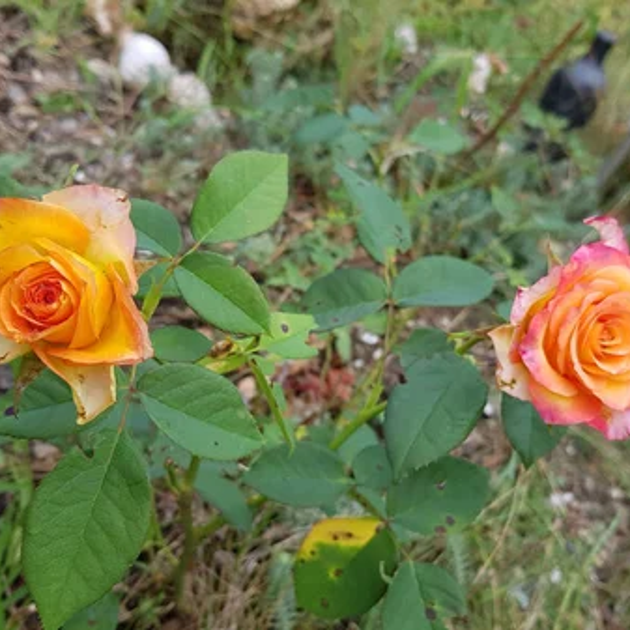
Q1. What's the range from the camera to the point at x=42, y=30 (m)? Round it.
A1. Around 0.99 m.

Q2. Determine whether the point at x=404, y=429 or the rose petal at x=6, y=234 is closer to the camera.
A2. That's the rose petal at x=6, y=234.

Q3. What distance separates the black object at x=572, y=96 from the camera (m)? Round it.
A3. 1.18 m, roughly.

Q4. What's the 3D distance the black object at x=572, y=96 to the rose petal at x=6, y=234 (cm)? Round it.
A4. Best guess: 96 cm.

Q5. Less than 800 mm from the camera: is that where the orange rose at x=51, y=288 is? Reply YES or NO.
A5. YES

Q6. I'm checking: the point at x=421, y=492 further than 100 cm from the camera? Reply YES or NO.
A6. NO

